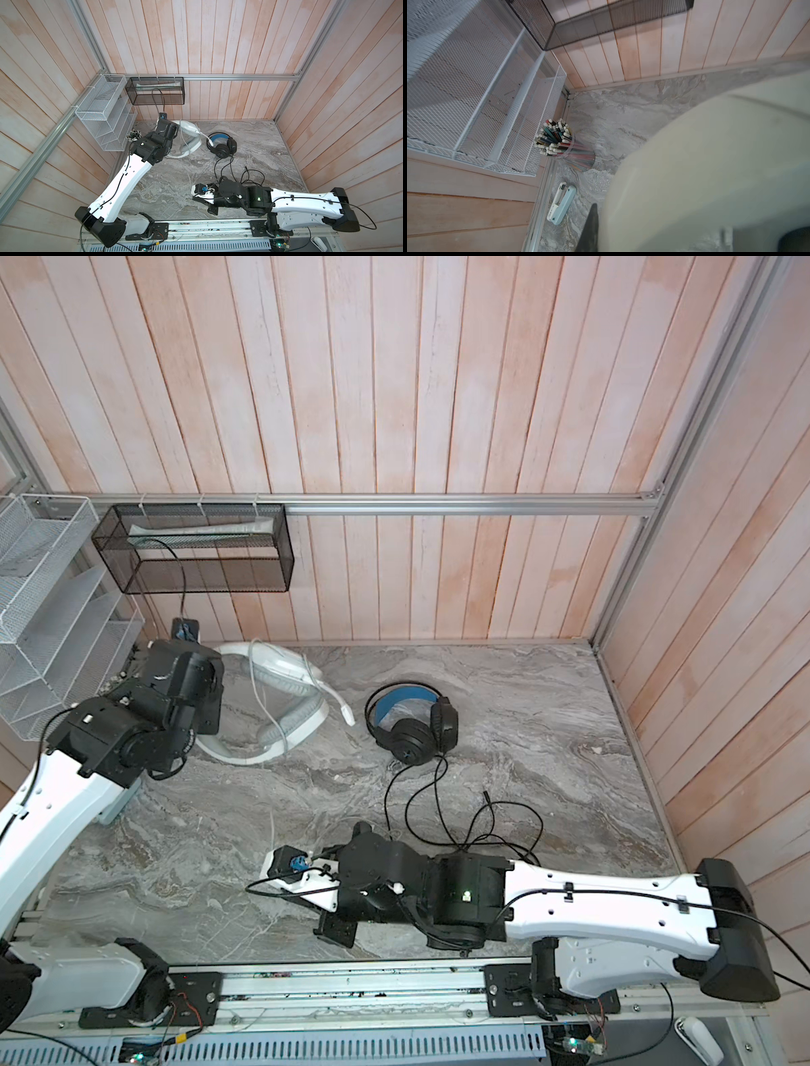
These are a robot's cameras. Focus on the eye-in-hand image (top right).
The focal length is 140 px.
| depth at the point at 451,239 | 0.309 meters. |
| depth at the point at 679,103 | 0.455 meters. |
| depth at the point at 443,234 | 0.298 meters. |
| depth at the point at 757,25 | 0.382 meters. |
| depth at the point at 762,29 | 0.389 meters. |
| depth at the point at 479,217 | 0.358 meters. |
